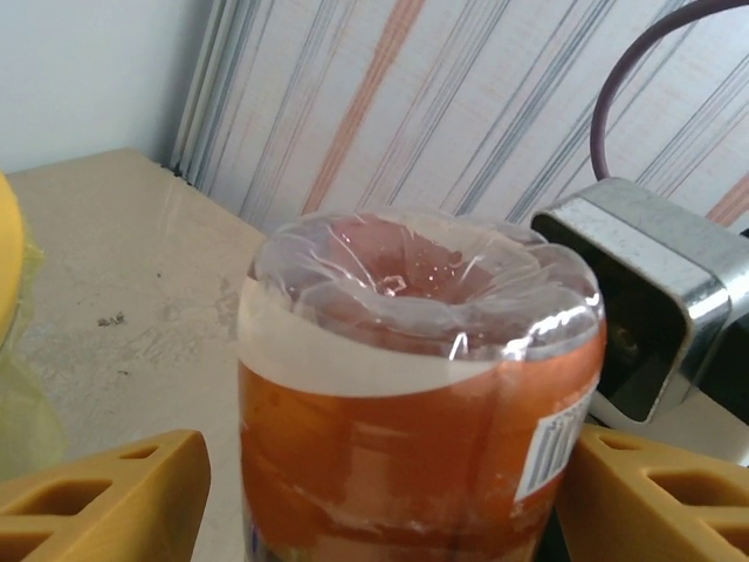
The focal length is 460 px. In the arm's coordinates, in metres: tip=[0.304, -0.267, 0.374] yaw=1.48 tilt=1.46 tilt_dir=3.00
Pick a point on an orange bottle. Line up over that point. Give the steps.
Orange bottle: pixel (410, 351)
Going straight down, the gripper lands: below the image
Offset right in the image ≈ -0.013 m
Offset up in the image ≈ -0.017 m, ignoring height (the point only appears above the landing spot because of the viewpoint)
Image right, in the arm's axes = (cos(yaw), sin(yaw)) = (cos(1.48), sin(1.48)) = (0.091, 0.996)
Image up, in the arm's axes = (-sin(yaw), cos(yaw)) = (-0.996, 0.091)
Move = offset right × image right + offset up × image up = -0.013 × (0.091, 0.996) + (-0.017) × (-0.996, 0.091) = (0.016, -0.014) m
Target = tip + move = (0.304, -0.267) + (0.016, -0.014) = (0.320, -0.281) m
Length of the move = √(0.016² + (-0.014)²) = 0.021 m
Already lined up (within 0.02 m)? 0.021 ≥ 0.02, so no
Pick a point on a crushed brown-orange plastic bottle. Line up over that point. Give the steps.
Crushed brown-orange plastic bottle: pixel (420, 388)
Going straight down, the gripper lands: below the image
Offset right in the image ≈ -0.011 m
Offset up in the image ≈ -0.020 m, ignoring height (the point only appears above the landing spot because of the viewpoint)
Image right, in the arm's axes = (cos(yaw), sin(yaw)) = (cos(1.48), sin(1.48)) = (0.091, 0.996)
Image up, in the arm's axes = (-sin(yaw), cos(yaw)) = (-0.996, 0.091)
Move = offset right × image right + offset up × image up = -0.011 × (0.091, 0.996) + (-0.020) × (-0.996, 0.091) = (0.019, -0.013) m
Target = tip + move = (0.304, -0.267) + (0.019, -0.013) = (0.323, -0.280) m
Length of the move = √(0.019² + (-0.013)²) = 0.023 m
Already lined up (within 0.02 m)? 0.023 ≥ 0.02, so no
